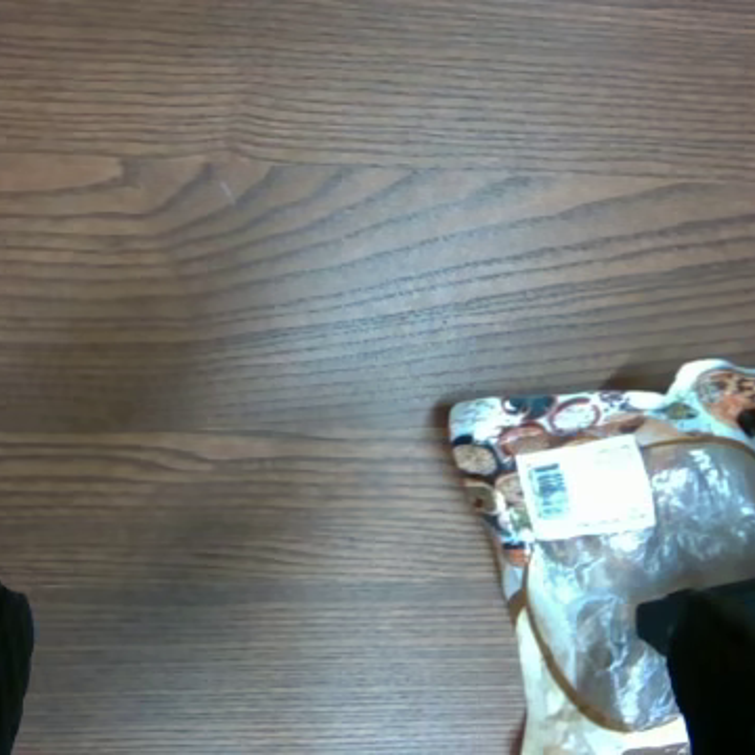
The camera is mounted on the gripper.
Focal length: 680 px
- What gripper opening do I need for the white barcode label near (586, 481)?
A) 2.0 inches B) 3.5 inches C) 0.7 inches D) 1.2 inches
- A) 2.0 inches
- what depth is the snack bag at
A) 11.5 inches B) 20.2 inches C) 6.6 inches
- A) 11.5 inches
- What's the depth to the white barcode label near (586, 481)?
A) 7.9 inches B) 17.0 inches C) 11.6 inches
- C) 11.6 inches
